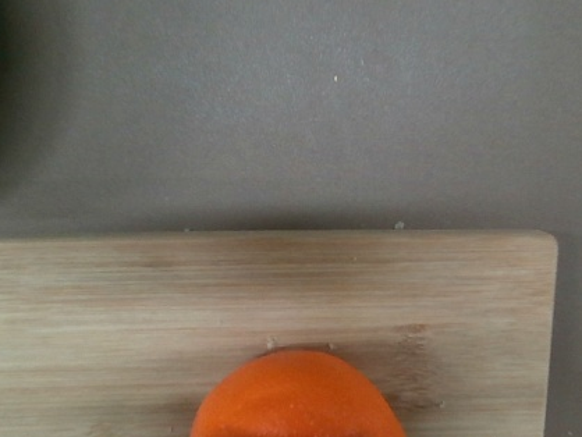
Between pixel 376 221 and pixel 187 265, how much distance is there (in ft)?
0.245

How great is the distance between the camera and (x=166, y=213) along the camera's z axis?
8.44 inches

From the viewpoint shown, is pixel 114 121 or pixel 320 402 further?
pixel 114 121

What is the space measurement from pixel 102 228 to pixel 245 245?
58mm

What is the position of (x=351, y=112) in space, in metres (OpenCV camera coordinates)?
(0.023, -0.040, 0.209)

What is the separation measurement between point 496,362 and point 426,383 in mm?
29

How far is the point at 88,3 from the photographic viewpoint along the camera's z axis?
8.14 inches

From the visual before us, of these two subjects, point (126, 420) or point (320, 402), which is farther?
point (126, 420)

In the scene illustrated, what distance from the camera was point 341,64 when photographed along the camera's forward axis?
0.679 ft

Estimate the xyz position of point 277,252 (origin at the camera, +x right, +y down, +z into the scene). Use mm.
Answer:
(-5, 13, 204)

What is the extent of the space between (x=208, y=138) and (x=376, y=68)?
0.226 ft

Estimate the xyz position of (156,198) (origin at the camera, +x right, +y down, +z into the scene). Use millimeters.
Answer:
(-51, -7, 214)

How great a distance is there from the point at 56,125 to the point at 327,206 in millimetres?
106

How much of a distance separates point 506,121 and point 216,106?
0.366ft

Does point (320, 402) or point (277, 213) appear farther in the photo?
point (277, 213)

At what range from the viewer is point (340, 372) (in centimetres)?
18.3

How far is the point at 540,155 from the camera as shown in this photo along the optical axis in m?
0.208

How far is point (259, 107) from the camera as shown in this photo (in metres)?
0.209

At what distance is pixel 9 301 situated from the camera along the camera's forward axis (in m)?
0.207

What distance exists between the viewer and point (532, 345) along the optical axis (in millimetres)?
204

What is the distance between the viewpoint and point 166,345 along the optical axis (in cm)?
20.8
